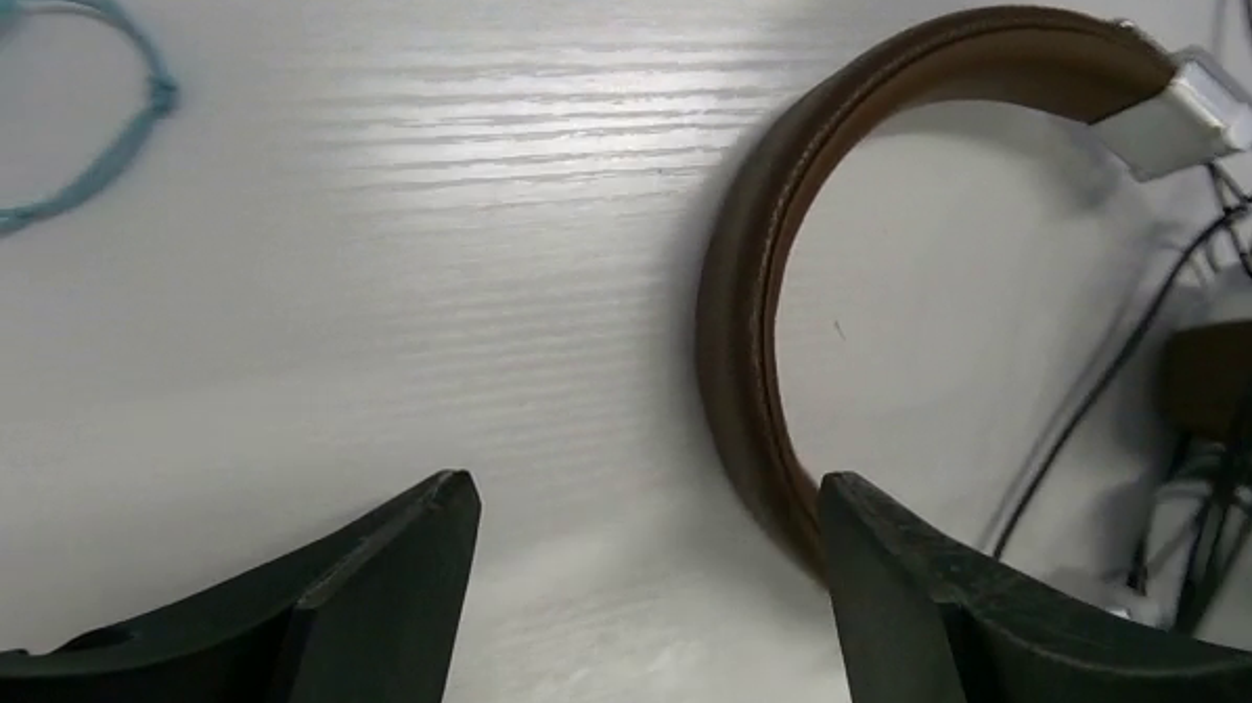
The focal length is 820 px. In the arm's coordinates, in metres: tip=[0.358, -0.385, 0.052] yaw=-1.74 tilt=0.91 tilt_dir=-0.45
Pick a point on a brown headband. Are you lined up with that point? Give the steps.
Brown headband: at (1068, 63)
Where the gripper would land if lowered straight down: (594, 466)
Offset right in the picture ≈ 0.102 m
Offset up in the picture ≈ 0.091 m
Picture right, in the arm's axes = (cos(yaw), sin(yaw)) = (cos(-1.74), sin(-1.74)) = (-0.168, -0.986)
Picture up, in the arm's axes = (-sin(yaw), cos(yaw)) = (0.986, -0.168)
Move = offset right * picture right + offset up * picture up = 0.102 * (-0.168, -0.986) + 0.091 * (0.986, -0.168) = (0.073, -0.116) m
Target = tip + move = (0.358, -0.385) + (0.073, -0.116) = (0.431, -0.501) m
Distance to move = sqrt(0.073^2 + (-0.116)^2) = 0.137 m
Lined up (within 0.02 m)? 0.137 >= 0.02, so no
